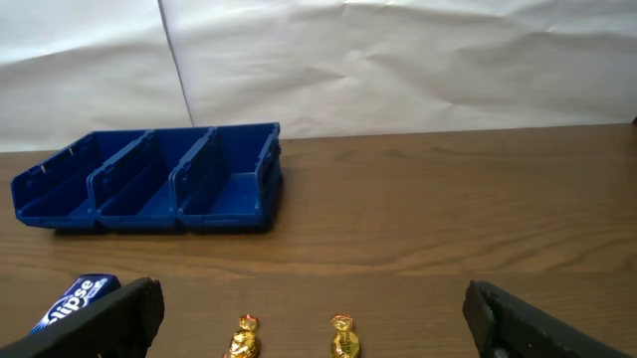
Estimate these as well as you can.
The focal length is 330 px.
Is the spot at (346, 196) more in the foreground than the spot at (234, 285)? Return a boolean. False
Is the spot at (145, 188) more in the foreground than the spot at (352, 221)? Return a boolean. False
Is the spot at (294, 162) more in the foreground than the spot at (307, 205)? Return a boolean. False
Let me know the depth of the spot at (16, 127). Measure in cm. Approx. 64.6 centimetres.
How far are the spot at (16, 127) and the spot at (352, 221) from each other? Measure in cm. Approx. 70.7 centimetres.
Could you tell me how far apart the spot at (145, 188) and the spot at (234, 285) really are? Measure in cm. Approx. 23.2 centimetres.
